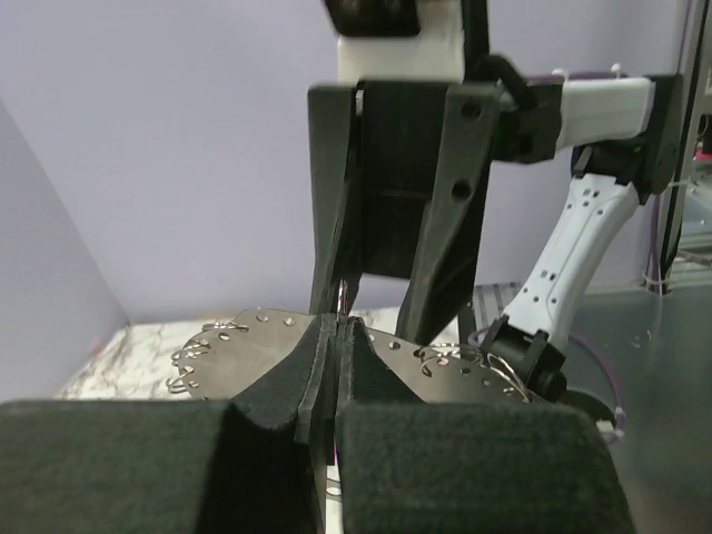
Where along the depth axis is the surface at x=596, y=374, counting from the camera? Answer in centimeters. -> 59.0 cm.
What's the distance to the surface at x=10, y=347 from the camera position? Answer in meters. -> The depth is 0.713 m.
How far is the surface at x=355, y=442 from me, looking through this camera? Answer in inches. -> Looks like 1.2 in.
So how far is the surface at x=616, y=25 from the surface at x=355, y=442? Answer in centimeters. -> Approximately 73.0 cm.
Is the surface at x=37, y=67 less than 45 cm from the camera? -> no
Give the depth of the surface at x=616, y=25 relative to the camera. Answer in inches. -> Roughly 22.7 in.
